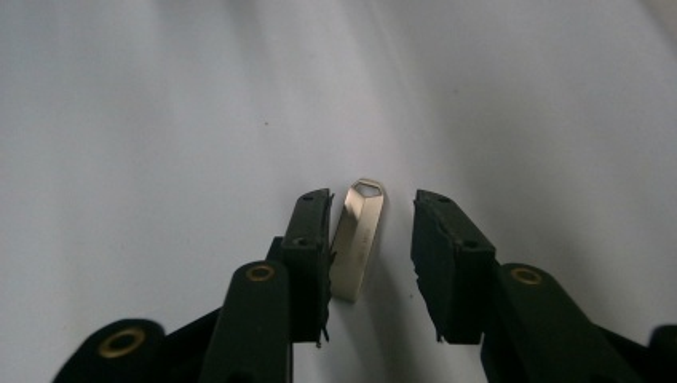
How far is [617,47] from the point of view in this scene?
0.414ft

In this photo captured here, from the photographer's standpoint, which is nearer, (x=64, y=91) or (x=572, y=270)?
(x=572, y=270)

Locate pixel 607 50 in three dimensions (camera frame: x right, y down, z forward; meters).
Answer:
(0.099, -0.052, 0.126)

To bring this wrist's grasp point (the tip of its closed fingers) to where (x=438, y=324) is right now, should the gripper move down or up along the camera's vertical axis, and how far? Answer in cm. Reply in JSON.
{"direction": "down", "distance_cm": 2.3}

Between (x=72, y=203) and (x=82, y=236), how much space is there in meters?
0.014

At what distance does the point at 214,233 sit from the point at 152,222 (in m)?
0.023

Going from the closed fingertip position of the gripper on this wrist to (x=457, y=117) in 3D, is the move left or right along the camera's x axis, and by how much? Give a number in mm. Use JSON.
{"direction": "right", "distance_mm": 34}

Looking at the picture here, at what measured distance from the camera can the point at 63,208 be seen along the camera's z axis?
12.5 cm

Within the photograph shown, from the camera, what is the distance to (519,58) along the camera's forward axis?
128 mm

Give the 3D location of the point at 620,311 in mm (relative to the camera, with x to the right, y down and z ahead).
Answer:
(86, 37, 104)

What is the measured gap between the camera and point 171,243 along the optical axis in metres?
0.119

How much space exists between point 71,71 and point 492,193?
0.169 meters

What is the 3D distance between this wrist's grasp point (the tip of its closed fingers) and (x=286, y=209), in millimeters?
27

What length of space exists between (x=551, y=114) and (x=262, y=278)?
11.5 cm

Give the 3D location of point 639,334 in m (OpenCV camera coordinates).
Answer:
(0.090, 0.043, 0.103)

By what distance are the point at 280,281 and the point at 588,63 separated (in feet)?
0.443

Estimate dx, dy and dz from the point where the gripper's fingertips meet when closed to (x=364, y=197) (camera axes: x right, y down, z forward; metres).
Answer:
(0.000, -0.005, 0.003)

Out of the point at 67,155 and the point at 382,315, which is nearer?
the point at 382,315

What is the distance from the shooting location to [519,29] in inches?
5.16

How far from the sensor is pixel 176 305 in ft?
0.373

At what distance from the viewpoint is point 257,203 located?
0.121 m

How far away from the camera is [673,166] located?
114mm

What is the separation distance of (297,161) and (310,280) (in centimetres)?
6.0

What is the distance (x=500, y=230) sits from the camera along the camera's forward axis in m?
0.113

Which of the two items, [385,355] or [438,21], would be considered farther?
[438,21]
